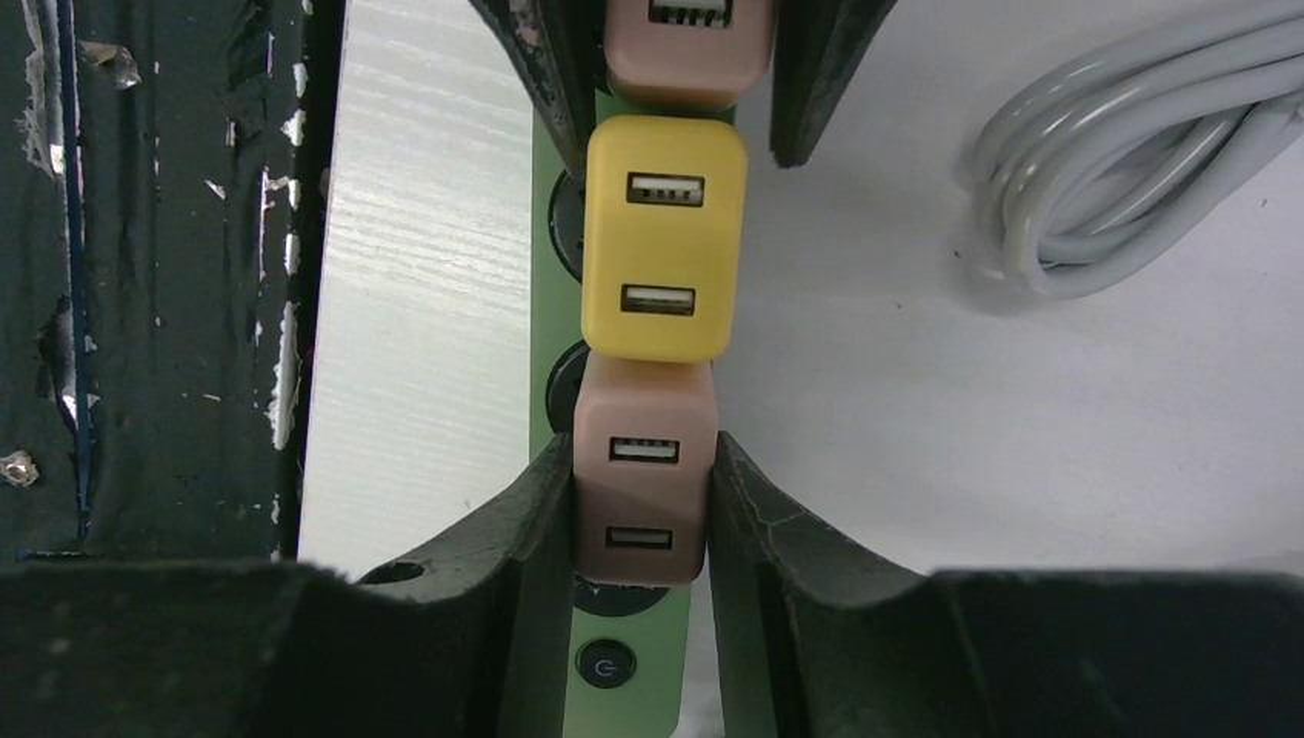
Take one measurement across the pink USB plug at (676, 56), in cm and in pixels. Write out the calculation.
Actual size ≈ 2.4 cm
Edge pixels: (606, 56), (769, 56)
Size in the image = 769 - 606 = 163 px
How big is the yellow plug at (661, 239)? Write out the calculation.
Actual size ≈ 3.9 cm
Edge pixels: (653, 361), (670, 117)
Size in the image = sqrt((670 - 653)^2 + (361 - 117)^2) = 245 px
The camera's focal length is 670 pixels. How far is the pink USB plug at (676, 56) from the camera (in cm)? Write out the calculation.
Depth = focal length * actual size / size in the image = 670 * 2.4 / 163 = 9.9 cm
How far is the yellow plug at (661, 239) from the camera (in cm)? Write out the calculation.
Depth = focal length * actual size / size in the image = 670 * 3.9 / 245 = 10.7 cm
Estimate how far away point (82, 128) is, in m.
0.17
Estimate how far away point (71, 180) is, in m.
0.18
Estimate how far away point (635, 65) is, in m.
0.10
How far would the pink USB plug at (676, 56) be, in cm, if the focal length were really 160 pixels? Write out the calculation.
Depth = focal length * actual size / size in the image = 160 * 2.4 / 163 = 2.4 cm
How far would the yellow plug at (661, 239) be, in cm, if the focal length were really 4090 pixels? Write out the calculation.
Depth = focal length * actual size / size in the image = 4090 * 3.9 / 245 = 65.1 cm
